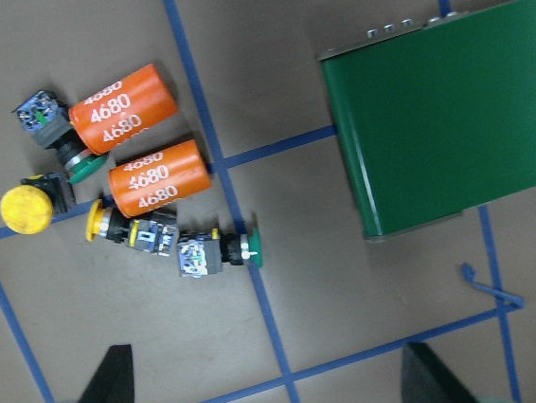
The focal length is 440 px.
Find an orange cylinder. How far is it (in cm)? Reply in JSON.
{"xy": [134, 103], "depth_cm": 35.5}
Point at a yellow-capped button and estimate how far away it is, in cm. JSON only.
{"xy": [26, 208], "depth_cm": 33.5}
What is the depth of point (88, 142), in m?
0.36
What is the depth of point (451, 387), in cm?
11.7
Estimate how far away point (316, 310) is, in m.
0.45
